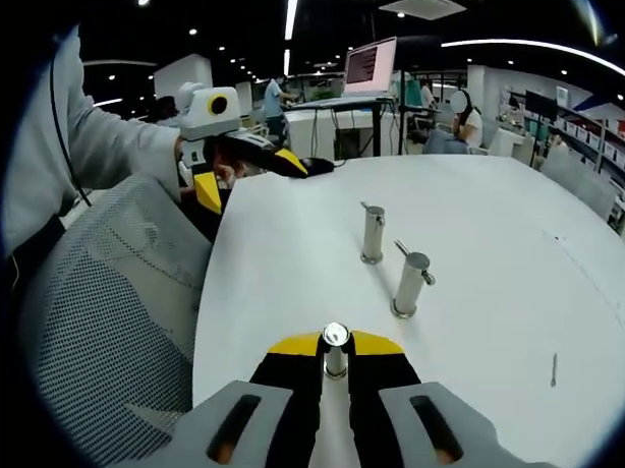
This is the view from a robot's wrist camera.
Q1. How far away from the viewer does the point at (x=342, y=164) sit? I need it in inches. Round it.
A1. 21 in, roughly.

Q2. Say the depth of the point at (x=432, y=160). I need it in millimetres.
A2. The point at (x=432, y=160) sits about 544 mm away.

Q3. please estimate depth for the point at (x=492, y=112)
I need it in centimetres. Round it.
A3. The camera is 310 cm from the point at (x=492, y=112).

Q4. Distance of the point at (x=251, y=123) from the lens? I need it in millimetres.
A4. That's 3494 mm.

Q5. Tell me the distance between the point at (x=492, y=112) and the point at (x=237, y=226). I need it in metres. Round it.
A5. Close to 5.85 m.

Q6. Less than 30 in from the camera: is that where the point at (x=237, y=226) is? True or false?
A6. true

